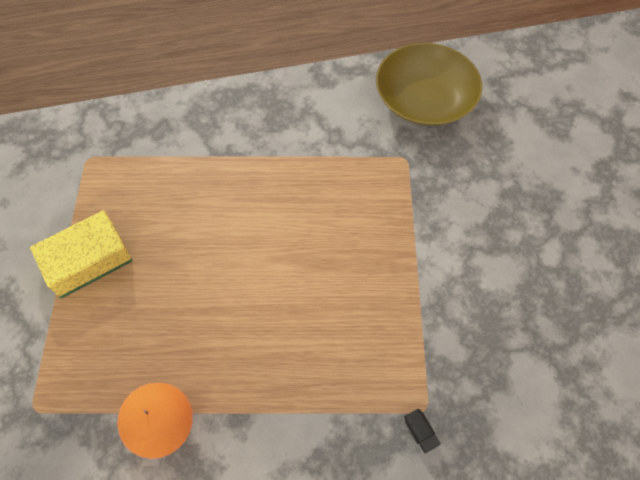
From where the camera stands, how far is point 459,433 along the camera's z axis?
637mm

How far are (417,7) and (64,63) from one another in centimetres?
117.0

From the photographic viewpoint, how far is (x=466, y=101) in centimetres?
82.6

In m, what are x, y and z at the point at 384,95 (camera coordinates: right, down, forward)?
(0.089, -0.199, 0.825)

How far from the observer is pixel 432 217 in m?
0.759

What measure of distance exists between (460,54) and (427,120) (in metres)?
0.111

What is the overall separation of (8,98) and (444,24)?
1406 mm

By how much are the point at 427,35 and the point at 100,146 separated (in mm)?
1434

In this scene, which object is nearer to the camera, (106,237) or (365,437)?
(365,437)

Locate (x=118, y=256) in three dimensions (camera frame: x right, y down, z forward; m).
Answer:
(-0.236, 0.019, 0.703)

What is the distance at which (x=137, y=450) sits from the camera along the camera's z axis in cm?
58.1

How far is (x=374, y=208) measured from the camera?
2.508 ft

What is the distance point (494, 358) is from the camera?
0.675m

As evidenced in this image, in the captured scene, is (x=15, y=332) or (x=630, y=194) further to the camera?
(x=630, y=194)

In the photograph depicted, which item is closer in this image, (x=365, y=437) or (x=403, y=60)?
(x=365, y=437)

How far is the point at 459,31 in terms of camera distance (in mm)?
1975

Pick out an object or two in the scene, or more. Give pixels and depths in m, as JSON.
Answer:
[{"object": "sponge", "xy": [80, 254], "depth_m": 0.690}, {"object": "plug", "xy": [421, 430], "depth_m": 0.621}]

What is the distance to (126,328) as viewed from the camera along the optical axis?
0.690 meters
